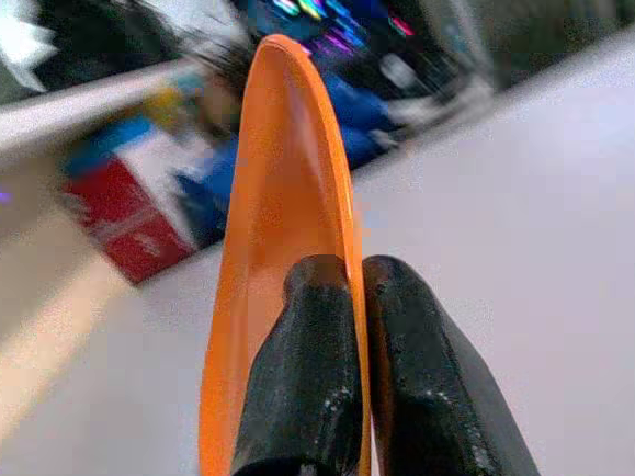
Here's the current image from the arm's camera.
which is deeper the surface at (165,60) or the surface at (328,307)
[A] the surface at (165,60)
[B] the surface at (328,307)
[A] the surface at (165,60)
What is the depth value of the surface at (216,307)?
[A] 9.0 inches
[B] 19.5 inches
[A] 9.0 inches
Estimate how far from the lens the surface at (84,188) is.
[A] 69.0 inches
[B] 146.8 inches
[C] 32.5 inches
[C] 32.5 inches
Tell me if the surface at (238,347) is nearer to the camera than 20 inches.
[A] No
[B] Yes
[B] Yes
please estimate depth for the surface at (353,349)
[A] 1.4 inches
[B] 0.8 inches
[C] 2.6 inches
[C] 2.6 inches
